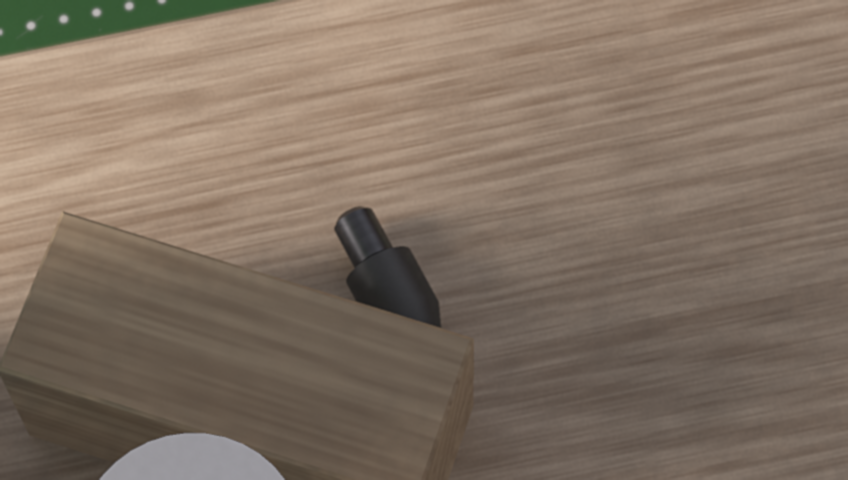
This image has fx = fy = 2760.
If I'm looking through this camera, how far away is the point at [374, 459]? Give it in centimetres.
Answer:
Around 56 cm.
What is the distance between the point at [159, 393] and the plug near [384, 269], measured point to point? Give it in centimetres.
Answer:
That's roughly 7 cm.
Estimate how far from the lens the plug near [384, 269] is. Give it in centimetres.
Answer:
It's about 61 cm away.
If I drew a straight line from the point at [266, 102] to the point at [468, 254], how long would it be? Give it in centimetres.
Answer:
Around 6 cm.
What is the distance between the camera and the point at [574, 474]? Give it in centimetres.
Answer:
It's 61 cm away.
